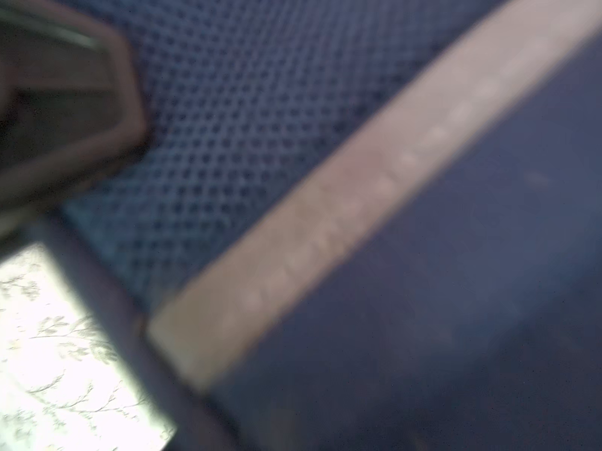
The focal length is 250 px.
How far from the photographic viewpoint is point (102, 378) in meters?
0.204

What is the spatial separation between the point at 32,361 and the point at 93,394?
2.68 inches

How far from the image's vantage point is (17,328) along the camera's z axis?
0.219 m

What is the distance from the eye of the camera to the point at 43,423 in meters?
0.210

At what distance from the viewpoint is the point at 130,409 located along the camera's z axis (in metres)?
0.200

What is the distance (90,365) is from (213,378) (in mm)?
238

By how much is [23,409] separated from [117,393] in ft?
0.317

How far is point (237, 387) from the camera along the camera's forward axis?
5.0cm

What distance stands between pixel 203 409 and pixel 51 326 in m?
0.247

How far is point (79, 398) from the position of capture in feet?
0.678

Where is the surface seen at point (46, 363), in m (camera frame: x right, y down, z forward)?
(-0.221, 0.112, 0.213)

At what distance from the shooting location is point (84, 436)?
20.4 centimetres

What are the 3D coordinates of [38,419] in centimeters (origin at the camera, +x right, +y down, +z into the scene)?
(-22.6, 15.6, 21.1)

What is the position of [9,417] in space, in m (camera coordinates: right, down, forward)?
(-0.257, 0.159, 0.215)

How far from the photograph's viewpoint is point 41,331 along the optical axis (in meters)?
0.215

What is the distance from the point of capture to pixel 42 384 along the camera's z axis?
0.212 meters
